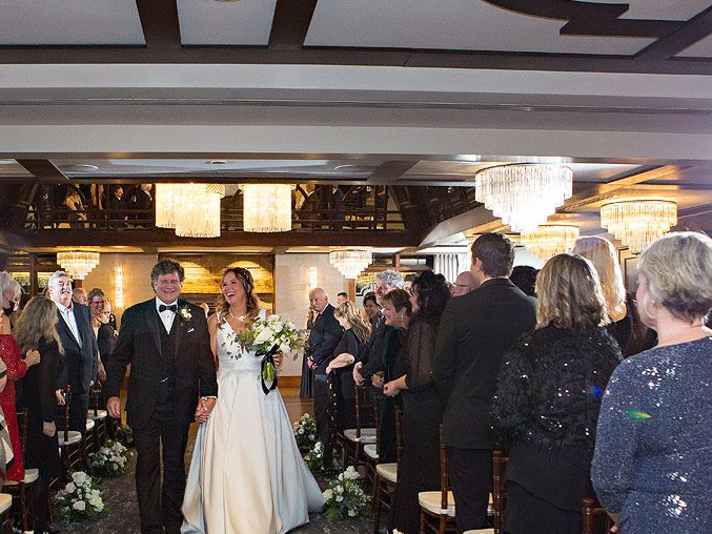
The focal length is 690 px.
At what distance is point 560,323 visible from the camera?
2817 mm

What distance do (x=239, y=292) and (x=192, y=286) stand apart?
11.4 m

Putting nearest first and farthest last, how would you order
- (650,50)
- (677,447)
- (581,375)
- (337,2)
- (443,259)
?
(677,447) → (581,375) → (337,2) → (650,50) → (443,259)

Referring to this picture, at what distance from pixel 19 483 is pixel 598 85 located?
4925 mm

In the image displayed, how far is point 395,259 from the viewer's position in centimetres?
1704

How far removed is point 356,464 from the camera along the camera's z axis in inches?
232

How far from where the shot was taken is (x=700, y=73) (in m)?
5.44

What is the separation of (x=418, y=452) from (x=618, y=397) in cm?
244

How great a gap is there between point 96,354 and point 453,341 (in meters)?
4.39

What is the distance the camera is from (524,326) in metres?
3.54

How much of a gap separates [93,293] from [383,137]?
4.78m

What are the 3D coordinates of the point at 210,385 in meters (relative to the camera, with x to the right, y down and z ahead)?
(-1.02, 0.83, 4.71)

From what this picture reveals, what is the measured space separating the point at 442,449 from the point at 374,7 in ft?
8.33

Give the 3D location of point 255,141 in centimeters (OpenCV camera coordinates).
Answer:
(-83, -101, 556)

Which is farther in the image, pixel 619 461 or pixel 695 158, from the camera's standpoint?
pixel 695 158

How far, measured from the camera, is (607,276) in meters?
3.26

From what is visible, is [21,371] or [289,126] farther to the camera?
[289,126]

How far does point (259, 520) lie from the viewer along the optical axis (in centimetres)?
438

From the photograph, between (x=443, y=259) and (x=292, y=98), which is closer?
(x=292, y=98)

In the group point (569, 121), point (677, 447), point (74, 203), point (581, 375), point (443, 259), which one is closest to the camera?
point (677, 447)

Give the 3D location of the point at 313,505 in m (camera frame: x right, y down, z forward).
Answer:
(-0.34, 1.89, 5.37)

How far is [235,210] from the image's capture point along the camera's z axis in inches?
580

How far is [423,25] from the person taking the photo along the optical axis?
4.47 metres
